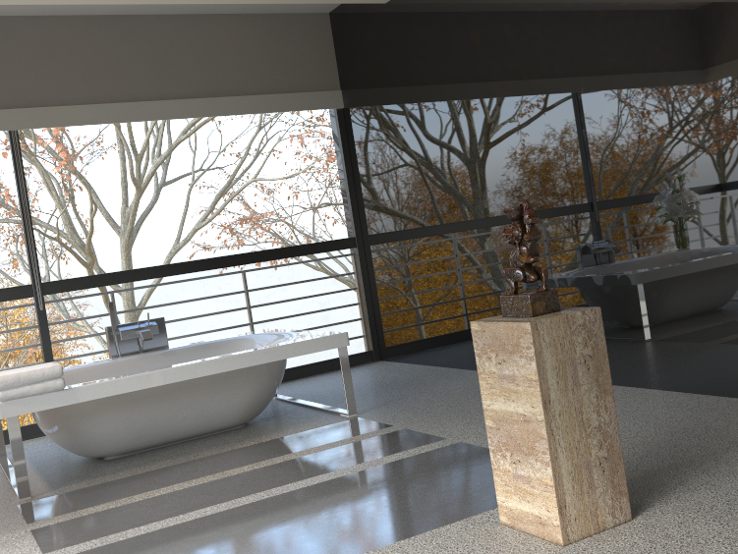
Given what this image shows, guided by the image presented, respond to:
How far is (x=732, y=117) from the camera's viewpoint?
13.1 feet

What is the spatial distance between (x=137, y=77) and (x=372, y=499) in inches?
169

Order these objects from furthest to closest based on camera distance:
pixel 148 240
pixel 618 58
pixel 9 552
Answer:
pixel 148 240
pixel 618 58
pixel 9 552

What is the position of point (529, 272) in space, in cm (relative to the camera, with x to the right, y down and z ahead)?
(53, -1, 286)

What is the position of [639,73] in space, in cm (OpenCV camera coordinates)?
(139, -105, 444)

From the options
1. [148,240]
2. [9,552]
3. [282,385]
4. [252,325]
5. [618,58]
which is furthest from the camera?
[252,325]

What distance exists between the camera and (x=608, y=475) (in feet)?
9.13

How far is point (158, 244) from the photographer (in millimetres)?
8220

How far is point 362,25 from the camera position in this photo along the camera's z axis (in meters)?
6.89

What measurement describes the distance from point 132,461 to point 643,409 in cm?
278

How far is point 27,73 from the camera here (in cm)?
623

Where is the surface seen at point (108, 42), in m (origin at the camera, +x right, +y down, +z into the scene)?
(-1.95, -1.76, 6.50)

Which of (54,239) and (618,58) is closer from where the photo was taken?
(618,58)

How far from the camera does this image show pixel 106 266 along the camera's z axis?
317 inches

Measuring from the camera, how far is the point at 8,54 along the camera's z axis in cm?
618

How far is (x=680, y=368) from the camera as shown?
178 inches

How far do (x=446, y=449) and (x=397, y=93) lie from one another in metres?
3.31

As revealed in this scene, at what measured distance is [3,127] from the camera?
20.1 feet

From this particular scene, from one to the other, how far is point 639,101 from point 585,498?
2.47 m

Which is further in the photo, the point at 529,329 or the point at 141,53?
the point at 141,53

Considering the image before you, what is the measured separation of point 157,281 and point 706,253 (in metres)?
16.6

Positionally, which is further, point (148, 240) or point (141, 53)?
point (148, 240)

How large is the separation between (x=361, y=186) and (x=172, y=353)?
2.28m
